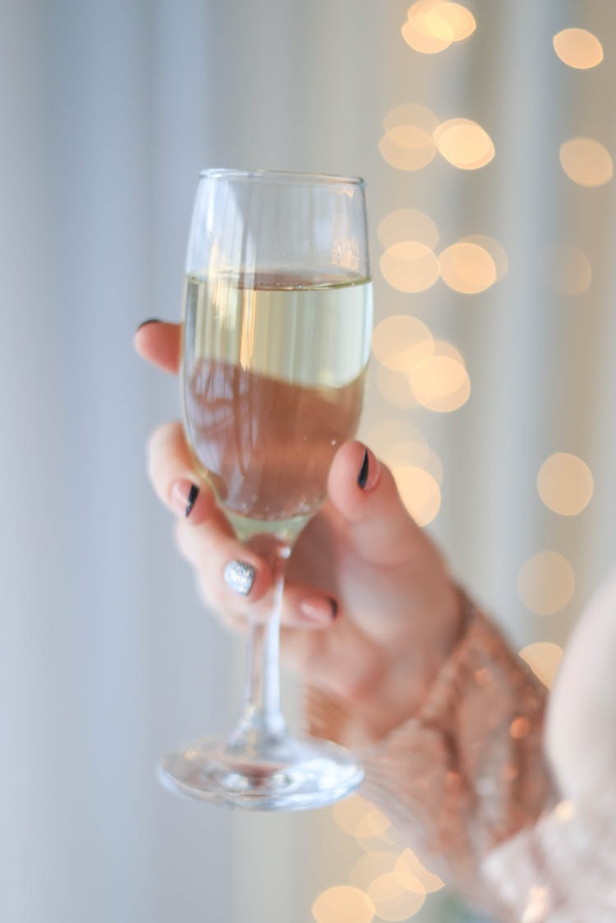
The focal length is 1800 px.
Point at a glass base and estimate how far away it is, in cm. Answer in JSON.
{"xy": [260, 776], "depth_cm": 54.1}
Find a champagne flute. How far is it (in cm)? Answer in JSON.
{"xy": [272, 433], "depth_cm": 52.1}
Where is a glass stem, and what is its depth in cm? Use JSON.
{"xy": [262, 663], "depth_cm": 56.0}
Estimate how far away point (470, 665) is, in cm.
64.2
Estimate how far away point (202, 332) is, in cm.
52.6
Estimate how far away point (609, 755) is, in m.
0.587
